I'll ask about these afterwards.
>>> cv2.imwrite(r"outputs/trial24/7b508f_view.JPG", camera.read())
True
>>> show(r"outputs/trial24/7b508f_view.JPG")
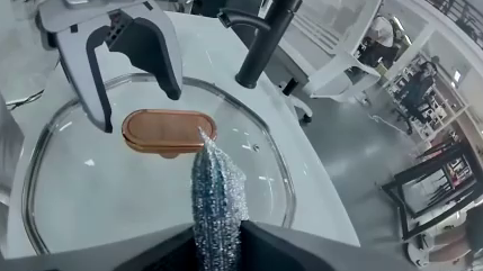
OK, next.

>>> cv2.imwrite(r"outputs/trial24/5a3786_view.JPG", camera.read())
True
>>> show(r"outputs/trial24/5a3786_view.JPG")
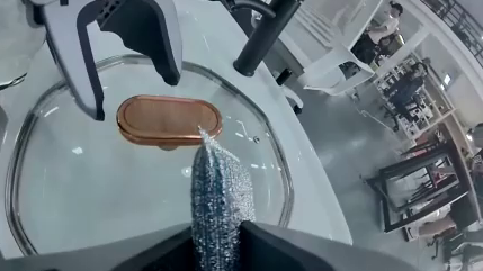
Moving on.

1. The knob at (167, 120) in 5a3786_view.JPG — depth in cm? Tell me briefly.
11.1 cm or so.
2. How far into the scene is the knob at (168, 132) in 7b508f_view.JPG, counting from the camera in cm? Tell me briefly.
Around 12.5 cm.
